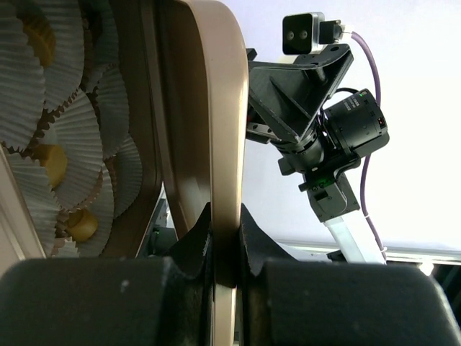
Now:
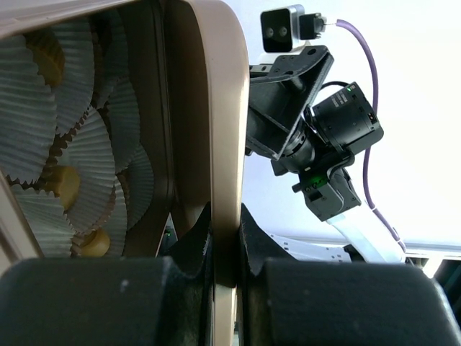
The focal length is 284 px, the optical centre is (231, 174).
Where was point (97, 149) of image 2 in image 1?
[85, 133]
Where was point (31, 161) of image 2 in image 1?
[18, 132]
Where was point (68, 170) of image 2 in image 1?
[55, 149]
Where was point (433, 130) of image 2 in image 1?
[419, 135]
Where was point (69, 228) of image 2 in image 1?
[54, 204]
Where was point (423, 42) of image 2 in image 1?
[408, 50]
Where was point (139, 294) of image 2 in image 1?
on the gripper
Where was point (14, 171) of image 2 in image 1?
[0, 140]
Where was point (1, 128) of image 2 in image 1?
out of view
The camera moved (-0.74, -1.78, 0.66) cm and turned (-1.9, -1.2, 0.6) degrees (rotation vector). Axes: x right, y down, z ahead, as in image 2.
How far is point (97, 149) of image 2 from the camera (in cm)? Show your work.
Same point in image 1: (85, 133)
Lens distortion: small
With the camera's turn undone = (85, 133) rotated by (1.9, 1.2, -0.6) degrees = (91, 125)
Disparity in y = 125 - 149 = -24 px
Pixels from centre = 125 - 174 = -49 px
Depth = (focal length · move down - pixels from centre · move ahead) / disparity = (284 · (-1.78) - (-49) · 0.66) / (-24) = (-505.52 - (-32.34)) / (-24) = -473.18 / (-24) = 19.7 cm
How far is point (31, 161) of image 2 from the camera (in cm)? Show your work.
Same point in image 1: (18, 132)
Lens distortion: small
With the camera's turn undone = (18, 132) rotated by (1.9, 1.2, -0.6) degrees = (26, 125)
Disparity in y = 125 - 161 = -36 px
Pixels from centre = 125 - 174 = -49 px
Depth = (focal length · move down - pixels from centre · move ahead) / disparity = (284 · (-1.78) - (-49) · 0.66) / (-36) = (-505.52 - (-32.34)) / (-36) = -473.18 / (-36) = 13.1 cm
